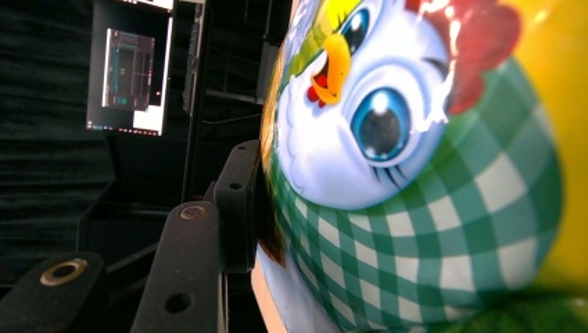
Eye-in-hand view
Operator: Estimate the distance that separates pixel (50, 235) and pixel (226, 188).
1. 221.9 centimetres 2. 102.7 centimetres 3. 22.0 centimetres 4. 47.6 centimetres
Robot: 1
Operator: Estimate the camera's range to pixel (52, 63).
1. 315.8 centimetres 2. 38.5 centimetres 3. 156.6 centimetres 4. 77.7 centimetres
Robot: 3
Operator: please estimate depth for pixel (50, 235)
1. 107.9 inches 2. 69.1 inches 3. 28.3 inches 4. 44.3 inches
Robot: 2
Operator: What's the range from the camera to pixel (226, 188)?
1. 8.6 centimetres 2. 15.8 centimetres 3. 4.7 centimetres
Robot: 1
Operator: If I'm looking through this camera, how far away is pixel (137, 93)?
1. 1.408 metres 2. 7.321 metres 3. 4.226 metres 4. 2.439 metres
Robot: 1
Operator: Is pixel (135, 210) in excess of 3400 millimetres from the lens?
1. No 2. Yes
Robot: 1
